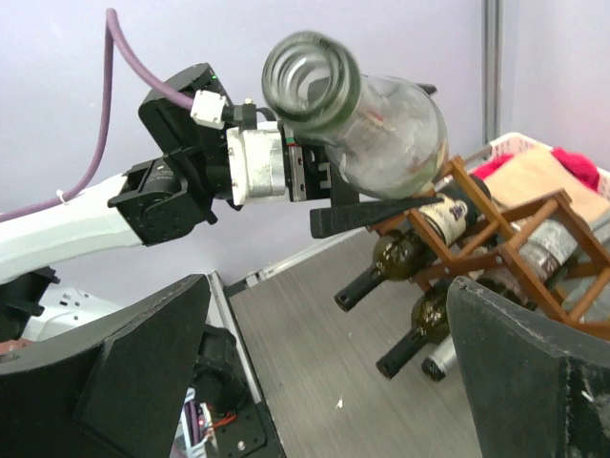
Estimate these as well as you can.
* **the spot at [470, 188] depth estimate:** 23 in
* **the spot at [448, 99] camera distance:** 35 in
* **closer: the spot at [202, 253] or the spot at [299, 431]:** the spot at [299, 431]
* **farthest of the spot at [587, 427] and the spot at [530, 45]:** the spot at [530, 45]
* **the spot at [502, 160] depth estimate:** 31 in
